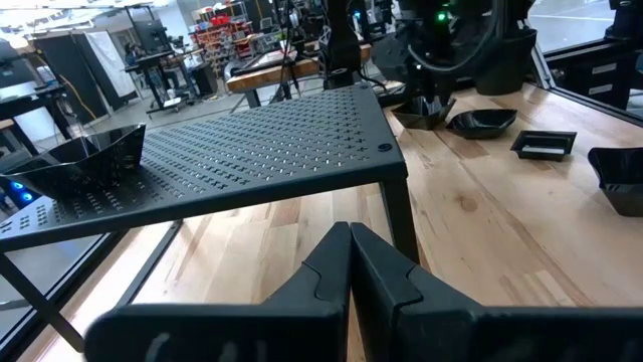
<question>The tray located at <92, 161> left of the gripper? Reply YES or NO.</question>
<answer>YES.</answer>
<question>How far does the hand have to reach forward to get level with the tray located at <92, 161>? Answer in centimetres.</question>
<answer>Roughly 14.9cm.</answer>
